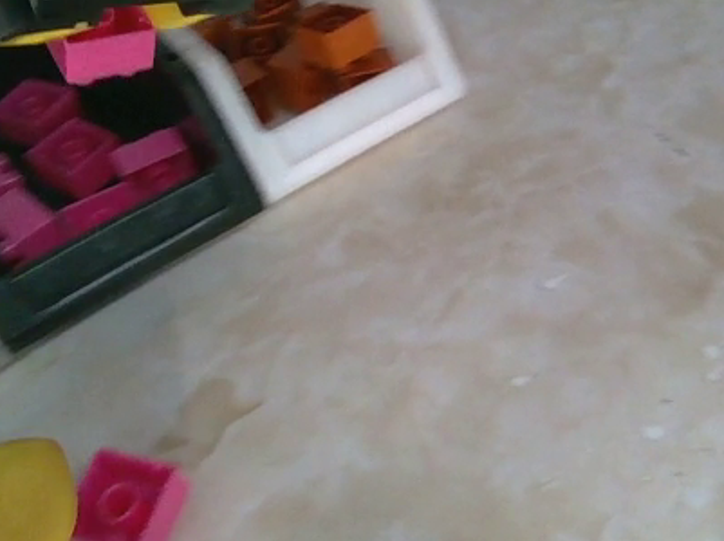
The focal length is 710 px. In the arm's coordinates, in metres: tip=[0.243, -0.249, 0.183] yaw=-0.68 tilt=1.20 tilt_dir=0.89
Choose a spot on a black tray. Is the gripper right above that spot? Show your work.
Black tray: at (123, 260)
Spot straight below the gripper: below the picture
Error right in the picture ≈ -0.124 m
Error up in the picture ≈ 0.150 m
Picture right, in the arm's axes = (cos(yaw), sin(yaw)) = (cos(-0.68), sin(-0.68)) = (0.778, -0.629)
Picture up, in the arm's axes = (-sin(yaw), cos(yaw)) = (0.629, 0.778)
Move = error right × picture right + error up × picture up = -0.124 × (0.778, -0.629) + 0.150 × (0.629, 0.778) = (-0.002, 0.195) m
New position = tip + move = (0.243, -0.249) + (-0.002, 0.195) = (0.241, -0.054) m
Length of the move = √((-0.002)² + 0.195²) = 0.195 m
Lined up (within 0.02 m)? 0.195 ≥ 0.02, so no
